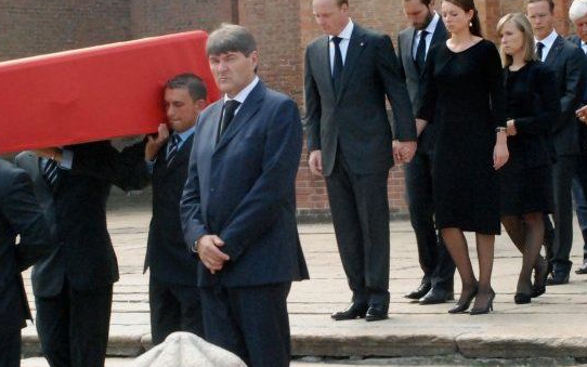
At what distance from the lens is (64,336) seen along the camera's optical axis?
629 centimetres

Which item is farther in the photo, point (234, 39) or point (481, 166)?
point (481, 166)

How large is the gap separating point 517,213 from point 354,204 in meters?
0.93

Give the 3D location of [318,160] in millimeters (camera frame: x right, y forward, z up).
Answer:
(130, 7440, 116)

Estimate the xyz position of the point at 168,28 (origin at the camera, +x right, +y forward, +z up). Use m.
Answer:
(-2.10, 24.45, 2.60)

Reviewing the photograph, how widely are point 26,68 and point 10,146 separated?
0.32 metres

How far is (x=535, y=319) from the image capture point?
691 centimetres

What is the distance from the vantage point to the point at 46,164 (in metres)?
6.26

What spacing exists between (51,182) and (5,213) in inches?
30.1

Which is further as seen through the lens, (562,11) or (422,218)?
(562,11)

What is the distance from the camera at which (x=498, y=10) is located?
14.8m

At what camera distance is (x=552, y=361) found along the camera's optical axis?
20.7 feet

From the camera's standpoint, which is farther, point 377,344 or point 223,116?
point 377,344

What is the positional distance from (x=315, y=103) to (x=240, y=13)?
43.2 feet

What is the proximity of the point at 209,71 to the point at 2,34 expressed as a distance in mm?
17506

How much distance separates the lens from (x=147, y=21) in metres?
24.7

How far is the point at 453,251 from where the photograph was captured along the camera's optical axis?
7.17 metres

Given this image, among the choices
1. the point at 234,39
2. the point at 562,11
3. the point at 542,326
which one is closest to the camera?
the point at 234,39

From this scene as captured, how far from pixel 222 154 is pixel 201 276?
46cm

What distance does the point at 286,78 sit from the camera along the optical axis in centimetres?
1881

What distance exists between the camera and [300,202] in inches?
623

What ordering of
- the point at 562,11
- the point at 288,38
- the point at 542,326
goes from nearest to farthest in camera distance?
the point at 542,326, the point at 562,11, the point at 288,38

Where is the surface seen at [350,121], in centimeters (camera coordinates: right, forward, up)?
(29, 729, 31)
